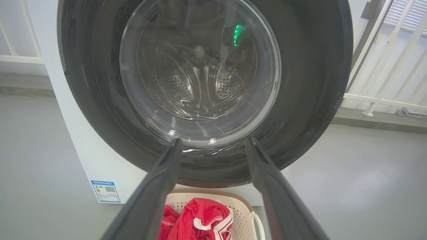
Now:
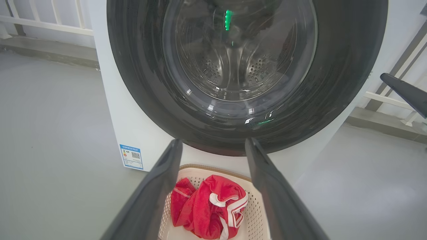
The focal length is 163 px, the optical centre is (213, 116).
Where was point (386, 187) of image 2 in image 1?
[360, 176]
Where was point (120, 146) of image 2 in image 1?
[92, 182]
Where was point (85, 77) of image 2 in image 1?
[48, 109]
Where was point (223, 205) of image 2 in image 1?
[209, 228]
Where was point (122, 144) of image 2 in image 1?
[94, 180]
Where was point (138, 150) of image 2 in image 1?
[112, 183]
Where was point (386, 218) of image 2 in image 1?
[366, 206]
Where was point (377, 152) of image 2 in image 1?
[347, 144]
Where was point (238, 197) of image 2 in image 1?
[222, 217]
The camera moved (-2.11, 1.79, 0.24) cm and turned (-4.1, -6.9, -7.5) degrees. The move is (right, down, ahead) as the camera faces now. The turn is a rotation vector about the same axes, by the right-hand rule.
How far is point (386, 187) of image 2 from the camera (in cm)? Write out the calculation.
Same point in image 1: (360, 176)
Lens distortion: too large to triangulate
Estimated depth ≈ 74.8 cm
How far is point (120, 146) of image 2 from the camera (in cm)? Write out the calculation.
Same point in image 1: (92, 182)
Lens distortion: small
Without the rotation = (92, 182) rotated by (4.1, 6.9, 7.5) degrees = (116, 151)
Disparity in y = 151 - 146 = 5 px, too small to triangulate
Estimated depth ≈ 51.7 cm
